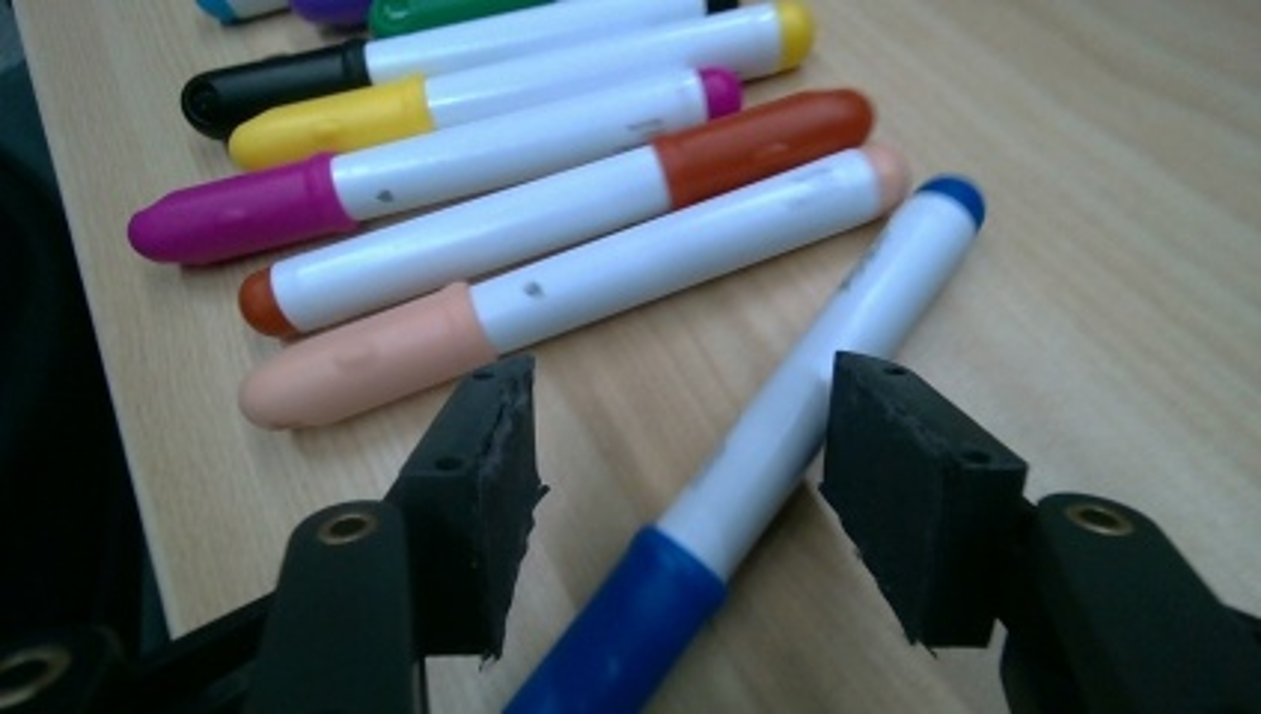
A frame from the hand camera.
Prompt: If the peach-capped marker near <400, 349> were turned to face toward the blue-capped marker near <602, 670>, which way would it face in the image, left or right?
Response: Right.

Prompt: When pixel columns are numbered from the left, which object has the smaller column index, the peach-capped marker near <400, 349> or the blue-capped marker near <602, 670>?
Response: The peach-capped marker.

Prompt: Zoomed in at the bottom of this image and scrolling up, which of the peach-capped marker near <400, 349> or the blue-capped marker near <602, 670> comes into view first?
Response: The blue-capped marker.

Prompt: Which way should the magenta-capped marker near <248, 215> be pushed to move it toward the middle of the photo, right or left?
Response: Right.

